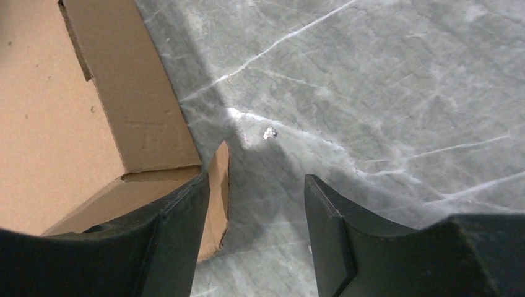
Forward gap along the approach axis between gripper tips and the cardboard at (99, 154)? Answer in m.
Answer:
0.009 m
Give the horizontal offset in the image from the fingertips to the cardboard at (99, 154). Answer in m.
Answer:
0.086 m to the left
